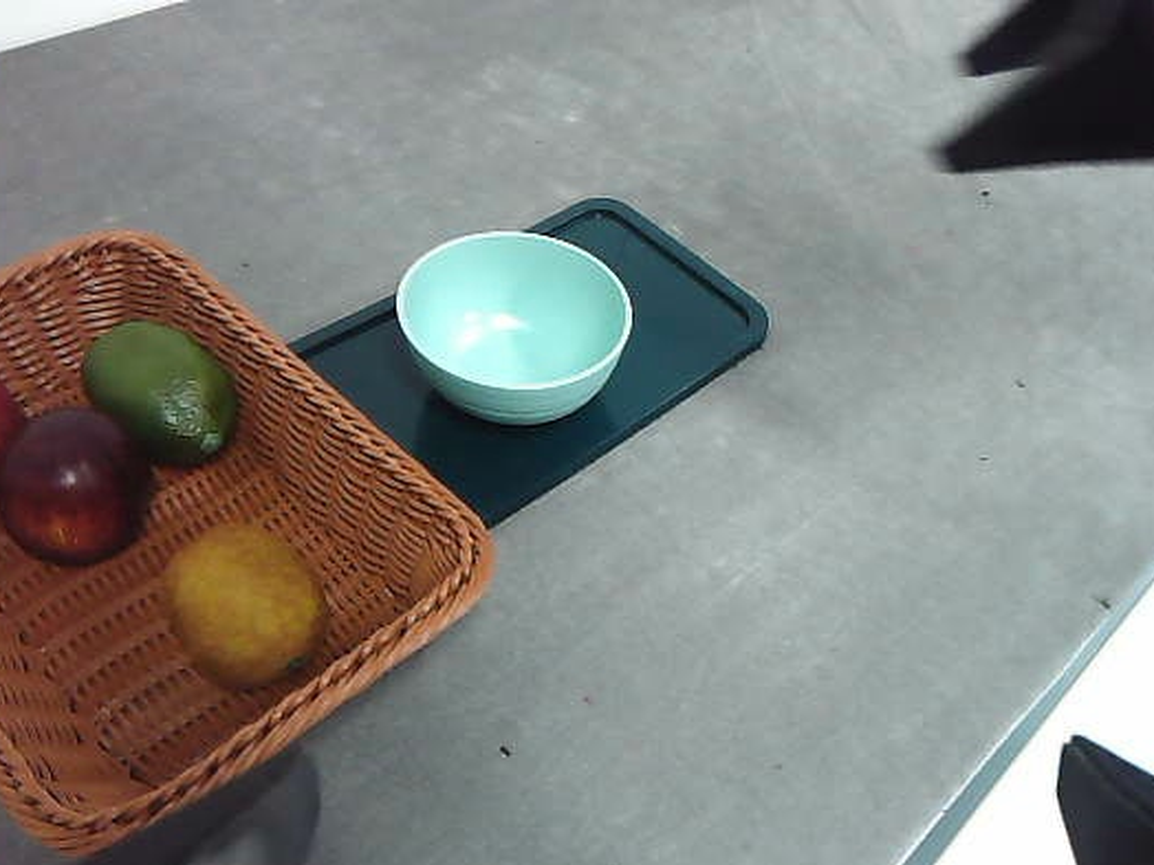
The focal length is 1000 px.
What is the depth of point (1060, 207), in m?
0.745
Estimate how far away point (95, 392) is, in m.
0.458
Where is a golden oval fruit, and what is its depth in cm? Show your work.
Location: (247, 606)
Edge pixels: (201, 535), (287, 671)
Span in the image = sqrt((287 - 201)**2 + (671 - 535)**2) = 161 px
True span ~ 6.6 cm
Distance from the camera = focal length * true span / span in the image = 1000 * 6.6 / 161 = 41.0 cm
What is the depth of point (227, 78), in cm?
70.5
